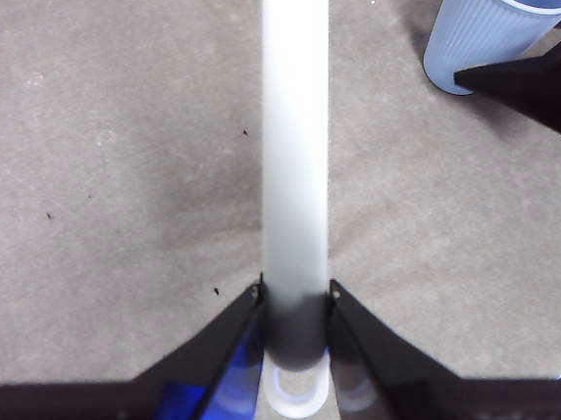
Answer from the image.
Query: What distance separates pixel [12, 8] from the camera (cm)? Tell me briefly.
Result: Approximately 36.2 cm.
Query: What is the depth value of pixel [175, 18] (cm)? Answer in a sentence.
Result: Its depth is about 36.9 cm.
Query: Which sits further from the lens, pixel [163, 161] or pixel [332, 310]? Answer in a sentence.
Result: Pixel [163, 161] is more distant.
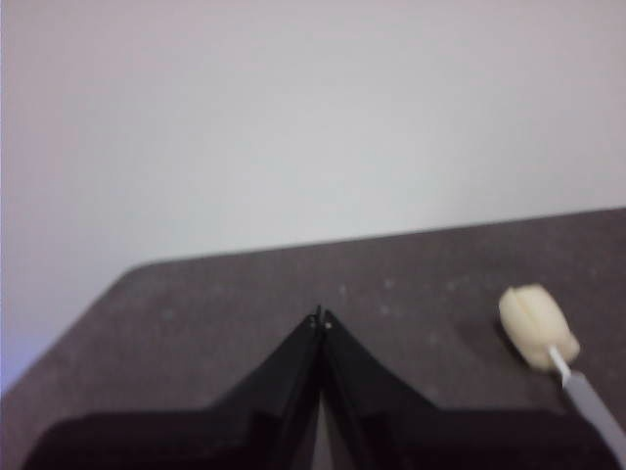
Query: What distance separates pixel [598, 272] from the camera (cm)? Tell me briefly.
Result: Approximately 58.3 cm.
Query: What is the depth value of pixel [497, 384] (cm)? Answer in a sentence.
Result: Its depth is about 40.5 cm.
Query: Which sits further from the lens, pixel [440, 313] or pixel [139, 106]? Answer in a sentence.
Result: Pixel [139, 106] is more distant.
